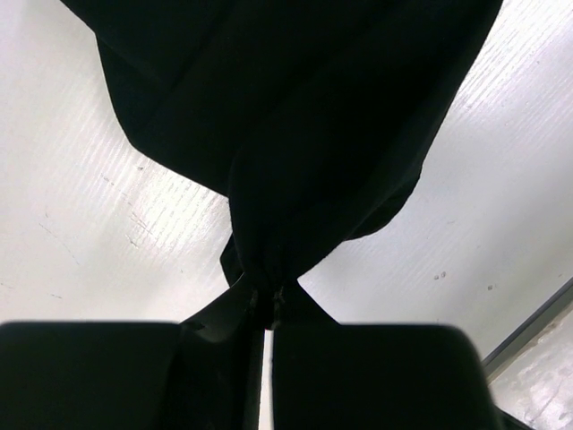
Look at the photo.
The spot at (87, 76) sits 19.5 cm from the camera.
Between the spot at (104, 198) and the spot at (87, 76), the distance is 7.1 cm.
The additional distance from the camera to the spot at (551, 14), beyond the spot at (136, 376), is 16.4 cm.
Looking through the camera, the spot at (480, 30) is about 19.1 cm away.
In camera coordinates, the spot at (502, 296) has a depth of 25.5 cm.
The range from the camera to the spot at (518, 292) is 25.4 cm.
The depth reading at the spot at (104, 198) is 21.8 cm.
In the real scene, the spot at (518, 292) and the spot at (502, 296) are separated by 1.2 cm, point to point.
